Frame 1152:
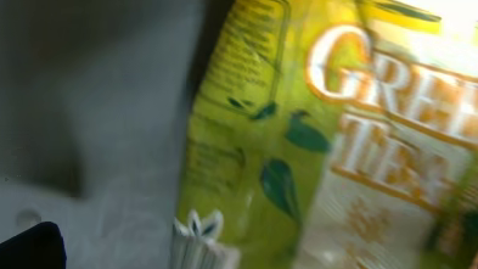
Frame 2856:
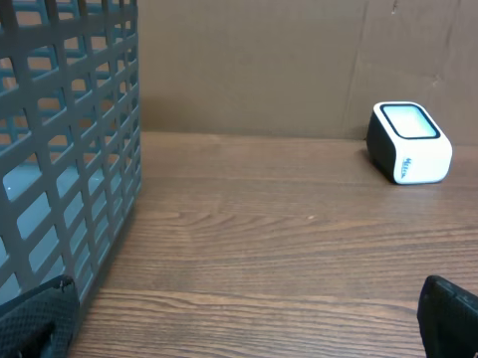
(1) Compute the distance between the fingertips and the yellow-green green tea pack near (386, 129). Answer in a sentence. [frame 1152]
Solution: The separation between the fingertips and the yellow-green green tea pack near (386, 129) measures 4.1 centimeters.
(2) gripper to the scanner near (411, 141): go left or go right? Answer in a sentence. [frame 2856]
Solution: To bring the tool in line with the scanner near (411, 141), nudge it right.
